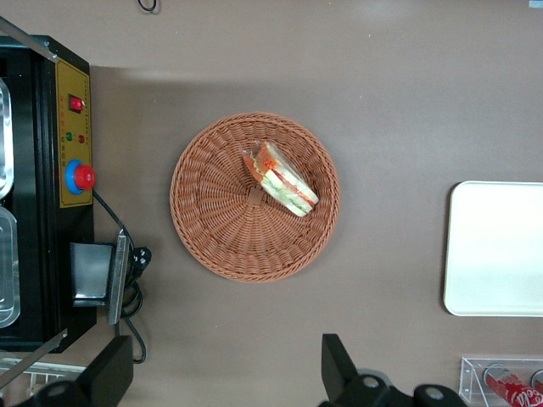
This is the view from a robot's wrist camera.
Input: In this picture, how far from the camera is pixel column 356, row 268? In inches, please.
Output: It's about 25.0 in away.
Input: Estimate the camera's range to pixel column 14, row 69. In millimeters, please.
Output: About 461 mm.
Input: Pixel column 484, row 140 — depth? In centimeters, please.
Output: It's roughly 62.4 cm from the lens.
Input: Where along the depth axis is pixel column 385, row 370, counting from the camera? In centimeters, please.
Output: I'd estimate 65.0 cm.
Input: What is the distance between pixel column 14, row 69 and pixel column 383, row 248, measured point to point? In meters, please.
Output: 0.659 m
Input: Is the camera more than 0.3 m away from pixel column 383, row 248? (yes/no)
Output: yes
